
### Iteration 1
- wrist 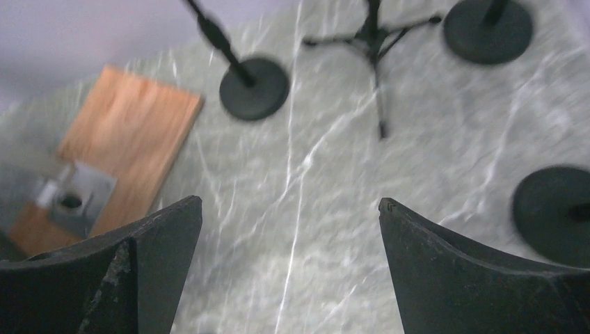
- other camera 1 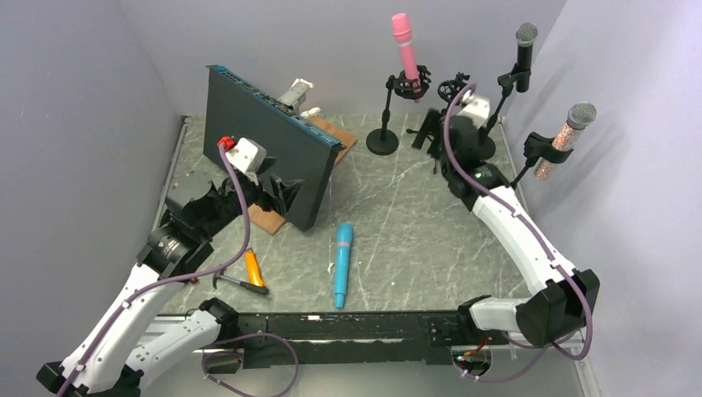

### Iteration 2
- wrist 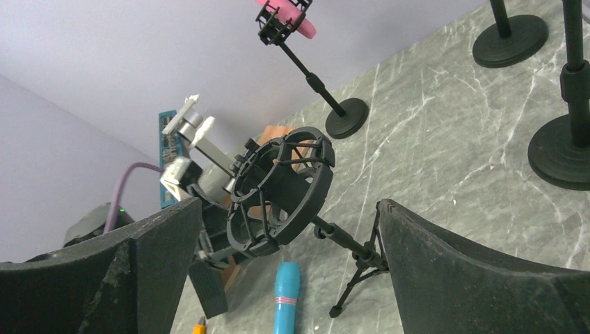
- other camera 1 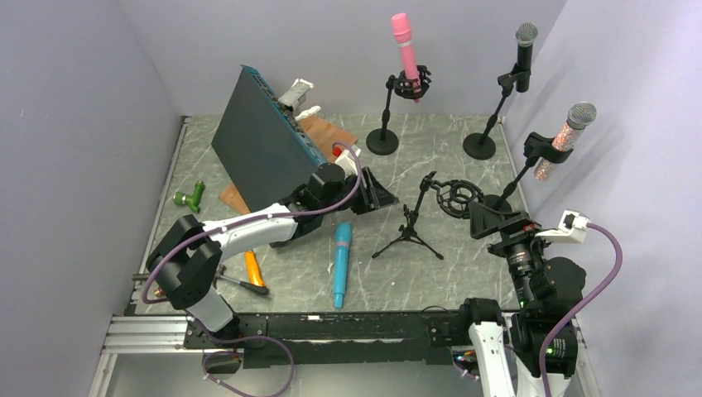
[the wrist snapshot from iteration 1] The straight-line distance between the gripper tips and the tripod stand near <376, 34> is 0.293 m.
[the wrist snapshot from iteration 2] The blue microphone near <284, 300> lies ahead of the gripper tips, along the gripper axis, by 0.071 m.
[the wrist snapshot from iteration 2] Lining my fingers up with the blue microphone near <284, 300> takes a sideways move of 0.022 m left.
